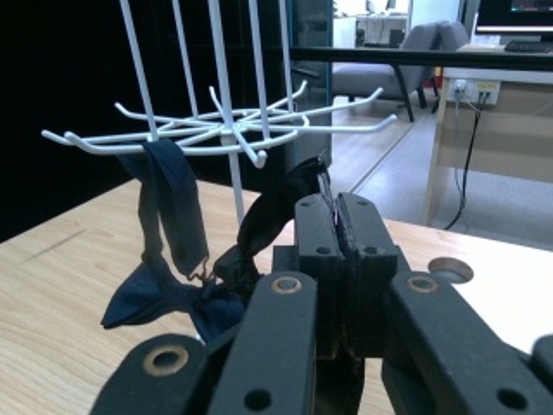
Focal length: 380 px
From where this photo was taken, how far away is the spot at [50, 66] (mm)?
The picture puts the spot at [50, 66] at a depth of 1096 mm.
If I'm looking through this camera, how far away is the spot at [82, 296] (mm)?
The distance between the camera and the spot at [82, 296] comes out to 417 mm.
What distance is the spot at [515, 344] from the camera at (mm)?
The z-distance from the camera to the spot at [515, 344] is 318 mm.
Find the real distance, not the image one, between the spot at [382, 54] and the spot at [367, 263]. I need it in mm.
The straight-line distance between the spot at [382, 54] and the spot at [367, 263] is 1089 mm.
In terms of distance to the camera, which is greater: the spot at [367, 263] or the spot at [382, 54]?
Out of the spot at [367, 263] and the spot at [382, 54], the one further from the camera is the spot at [382, 54].
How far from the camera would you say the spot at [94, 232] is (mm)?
Along the camera's viewing axis, the spot at [94, 232] is 536 mm out.
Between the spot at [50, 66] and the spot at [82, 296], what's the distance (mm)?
Straight-line distance, the spot at [50, 66] to the spot at [82, 296]: 940 mm.
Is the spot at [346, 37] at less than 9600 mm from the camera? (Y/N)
Y
